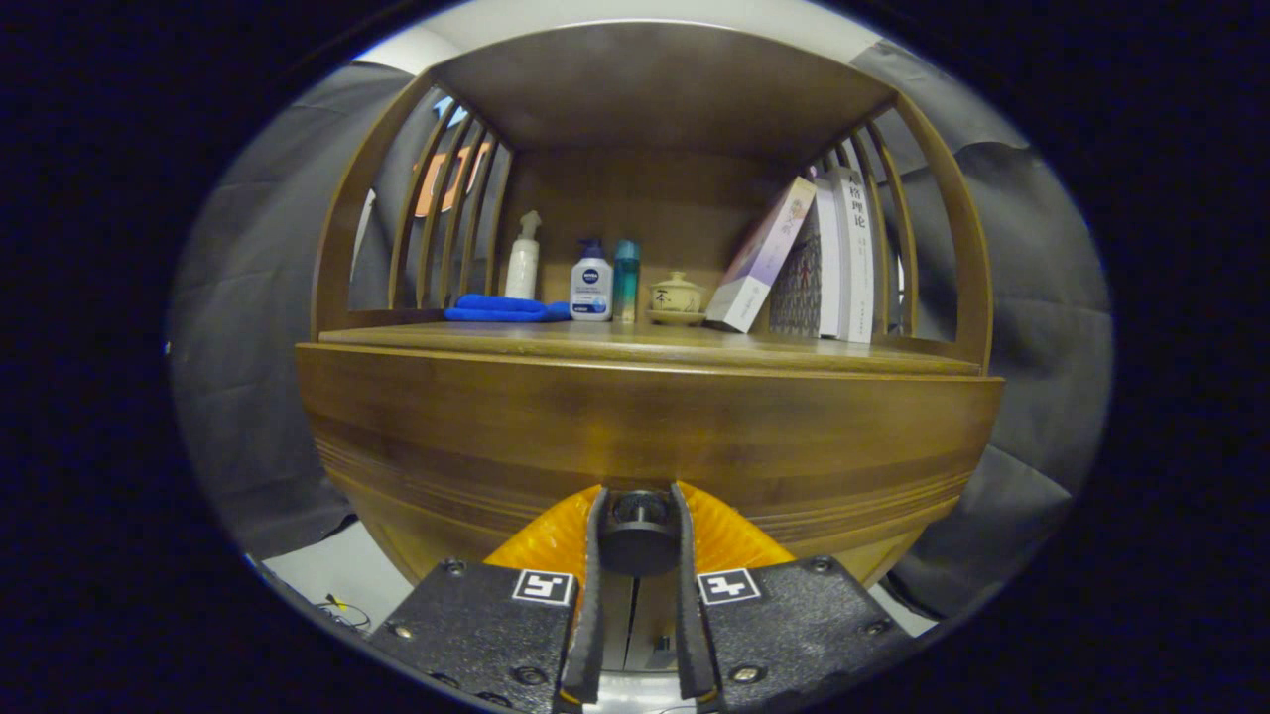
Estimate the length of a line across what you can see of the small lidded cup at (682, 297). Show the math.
Physical size: about 7.0 cm
Opposite edges: (650, 297), (702, 297)
Apparent size = 702 - 650 = 52 px
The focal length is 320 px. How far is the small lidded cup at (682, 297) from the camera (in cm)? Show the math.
Depth = focal length * physical size / apparent size = 320 * 7.0 / 52 = 43.1 cm
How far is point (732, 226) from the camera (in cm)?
46.8
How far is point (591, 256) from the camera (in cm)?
43.6
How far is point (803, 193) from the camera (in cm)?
29.6
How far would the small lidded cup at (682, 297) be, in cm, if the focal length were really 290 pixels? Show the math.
Depth = focal length * physical size / apparent size = 290 * 7.0 / 52 = 39.0 cm
